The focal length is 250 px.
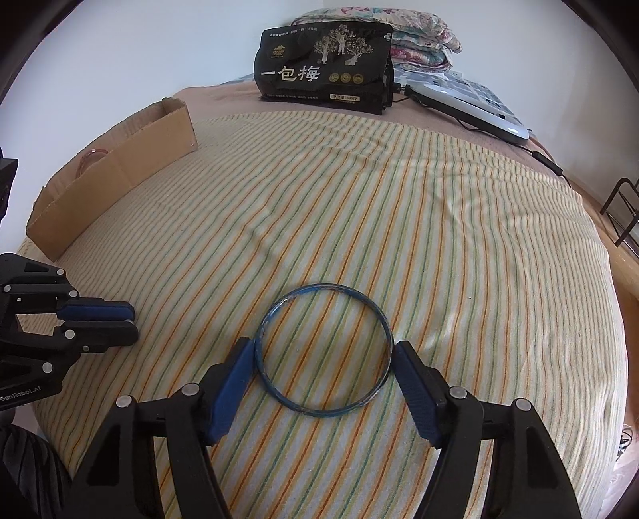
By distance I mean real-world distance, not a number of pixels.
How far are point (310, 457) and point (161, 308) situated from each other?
4.81 inches

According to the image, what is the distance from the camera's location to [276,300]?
133mm

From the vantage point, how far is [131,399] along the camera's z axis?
0.198 ft

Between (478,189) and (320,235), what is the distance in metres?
0.159

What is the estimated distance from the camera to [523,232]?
0.520ft

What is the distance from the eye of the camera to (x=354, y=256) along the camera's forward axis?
0.488ft

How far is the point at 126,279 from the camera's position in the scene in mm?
145

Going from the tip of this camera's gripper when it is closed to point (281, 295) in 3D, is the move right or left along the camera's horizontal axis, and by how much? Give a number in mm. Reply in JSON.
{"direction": "left", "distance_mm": 23}

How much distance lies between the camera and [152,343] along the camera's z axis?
11.9 cm

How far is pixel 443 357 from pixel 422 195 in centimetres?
12.9

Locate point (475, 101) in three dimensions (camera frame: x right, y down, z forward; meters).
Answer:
(0.362, -0.415, 0.380)

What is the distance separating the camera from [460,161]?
21.1 centimetres

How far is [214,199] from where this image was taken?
184 millimetres

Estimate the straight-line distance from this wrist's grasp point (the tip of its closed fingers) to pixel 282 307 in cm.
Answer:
3.0

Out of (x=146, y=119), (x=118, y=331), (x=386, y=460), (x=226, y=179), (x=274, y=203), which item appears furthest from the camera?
(x=146, y=119)

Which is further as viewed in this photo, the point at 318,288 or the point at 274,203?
the point at 274,203

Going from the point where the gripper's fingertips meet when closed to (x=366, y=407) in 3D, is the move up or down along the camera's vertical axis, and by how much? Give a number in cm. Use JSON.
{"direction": "down", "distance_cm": 2.4}

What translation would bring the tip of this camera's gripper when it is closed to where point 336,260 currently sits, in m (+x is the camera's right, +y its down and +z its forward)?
(0.008, -0.047, 0.018)

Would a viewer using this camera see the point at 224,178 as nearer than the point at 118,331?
No

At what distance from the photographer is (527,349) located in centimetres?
10.8

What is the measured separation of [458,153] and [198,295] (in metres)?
0.291

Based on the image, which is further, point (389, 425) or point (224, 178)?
point (224, 178)

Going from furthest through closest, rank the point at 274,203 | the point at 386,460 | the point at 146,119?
the point at 146,119
the point at 274,203
the point at 386,460

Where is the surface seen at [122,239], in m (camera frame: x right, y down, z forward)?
(-0.180, -0.035, 0.167)

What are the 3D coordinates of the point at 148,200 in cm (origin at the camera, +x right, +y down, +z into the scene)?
(-17.5, -7.8, 19.5)

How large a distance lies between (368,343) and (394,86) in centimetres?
50.8

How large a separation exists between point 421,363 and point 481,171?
22.2 cm
